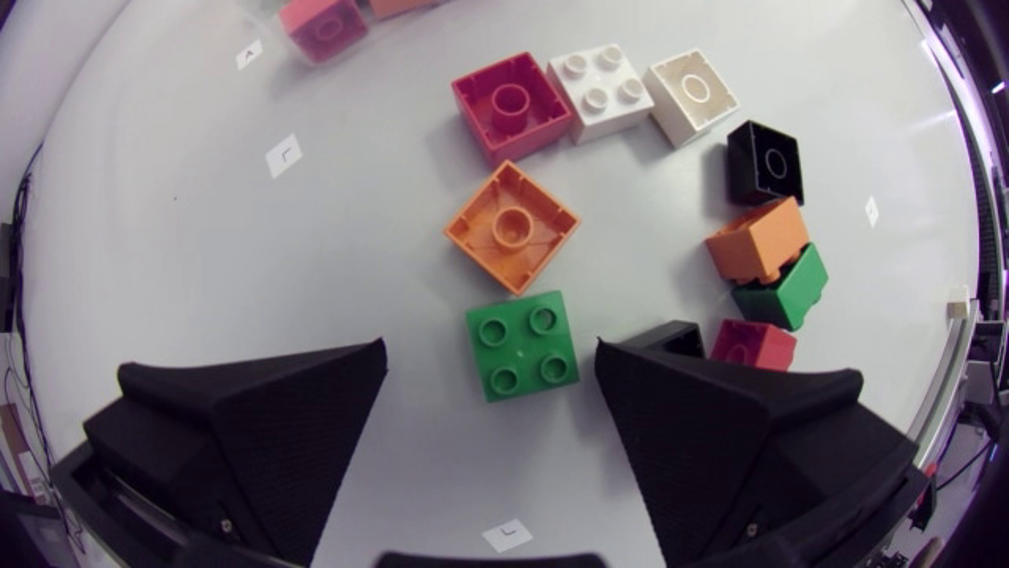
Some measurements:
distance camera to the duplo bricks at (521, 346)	111 mm
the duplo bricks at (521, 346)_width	31 mm
